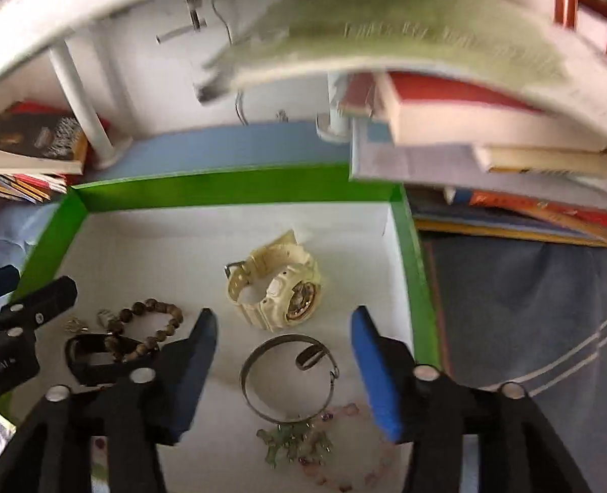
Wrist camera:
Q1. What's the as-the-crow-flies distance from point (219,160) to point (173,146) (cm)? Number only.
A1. 9

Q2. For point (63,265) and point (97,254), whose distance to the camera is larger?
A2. point (97,254)

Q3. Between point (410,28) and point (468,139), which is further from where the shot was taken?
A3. point (468,139)

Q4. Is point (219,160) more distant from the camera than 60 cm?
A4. nope

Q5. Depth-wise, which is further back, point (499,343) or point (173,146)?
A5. point (173,146)

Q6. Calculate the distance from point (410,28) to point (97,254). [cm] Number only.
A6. 31

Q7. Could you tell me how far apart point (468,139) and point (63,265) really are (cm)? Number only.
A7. 31

